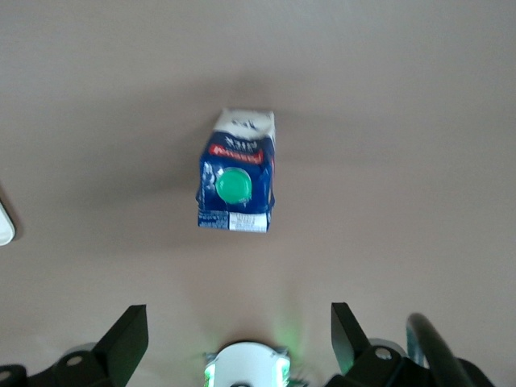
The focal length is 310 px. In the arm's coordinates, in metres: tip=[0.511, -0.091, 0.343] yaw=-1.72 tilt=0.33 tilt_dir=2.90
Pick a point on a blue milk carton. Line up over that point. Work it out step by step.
Blue milk carton: pixel (235, 197)
Where the gripper would land: (251, 193)
Gap right in the picture: about -0.016 m
Gap up in the picture: about -0.004 m
Picture right, in the arm's axes = (cos(yaw), sin(yaw)) = (cos(-1.72), sin(-1.72)) = (-0.149, -0.989)
Picture up, in the arm's axes = (-sin(yaw), cos(yaw)) = (0.989, -0.149)
Move = gap right * picture right + gap up * picture up = -0.016 * (-0.149, -0.989) + (-0.004) * (0.989, -0.149) = (-0.002, 0.016) m
Goal = tip + move = (0.511, -0.091) + (-0.002, 0.016) = (0.509, -0.075) m
Distance to move = sqrt((-0.002)^2 + 0.016^2) = 0.016 m
Already lined up (within 0.02 m)? 0.016 < 0.02, so yes
